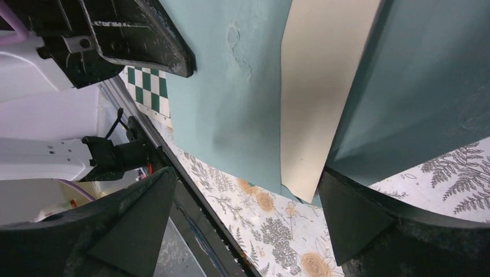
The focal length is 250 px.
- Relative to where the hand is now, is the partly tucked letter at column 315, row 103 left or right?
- right
